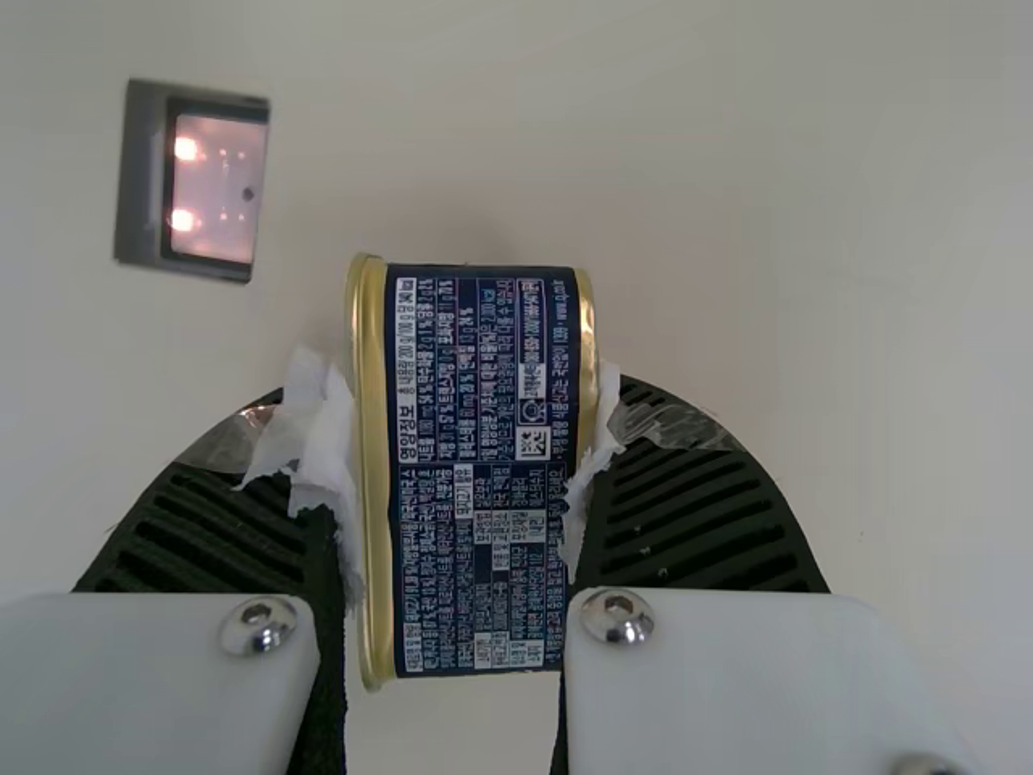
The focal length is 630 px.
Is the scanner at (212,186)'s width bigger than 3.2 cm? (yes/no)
Yes
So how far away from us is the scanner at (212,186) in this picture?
0.217 m
